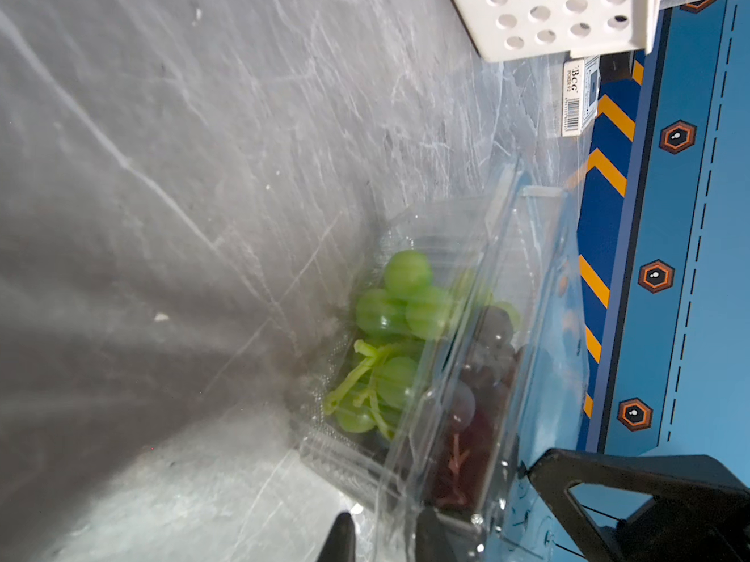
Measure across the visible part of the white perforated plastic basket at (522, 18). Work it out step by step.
Real span ≈ 8.4 cm
Opposite edges: (464, 21), (656, 21)
Span in the image = 656 - 464 = 192 px
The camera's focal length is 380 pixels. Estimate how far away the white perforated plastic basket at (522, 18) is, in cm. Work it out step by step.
Distance from the camera = focal length · real span / span in the image = 380 · 8.4 / 192 = 16.6 cm
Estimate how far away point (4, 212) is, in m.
0.07
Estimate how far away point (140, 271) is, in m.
0.09
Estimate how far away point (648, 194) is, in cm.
57.0
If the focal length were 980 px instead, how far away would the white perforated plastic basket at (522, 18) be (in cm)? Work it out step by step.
Distance from the camera = focal length · real span / span in the image = 980 · 8.4 / 192 = 42.9 cm
